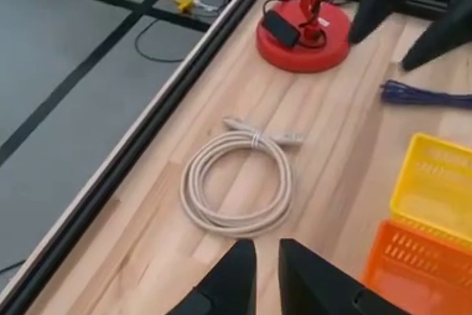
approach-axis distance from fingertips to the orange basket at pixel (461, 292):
26.2 cm
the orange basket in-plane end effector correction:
23.0 cm right; 18.8 cm down
